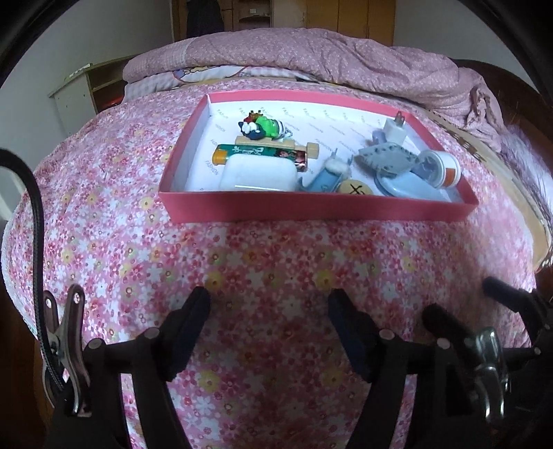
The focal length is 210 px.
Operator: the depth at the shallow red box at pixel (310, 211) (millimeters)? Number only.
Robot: 138
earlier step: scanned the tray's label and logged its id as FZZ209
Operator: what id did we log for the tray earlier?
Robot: the tray's id was logged as FZZ209.
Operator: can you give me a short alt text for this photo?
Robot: an open tray of small odds and ends sits on a floral bed cover, with black gripper fingers reaching in from below.
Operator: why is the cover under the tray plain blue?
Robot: it isn't plain blue, it's a pink and white floral print.
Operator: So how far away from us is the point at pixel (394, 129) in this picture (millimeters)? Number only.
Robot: 188
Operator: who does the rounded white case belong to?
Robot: i can't tell who owns it from a photo.
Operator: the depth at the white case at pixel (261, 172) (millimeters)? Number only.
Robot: 143
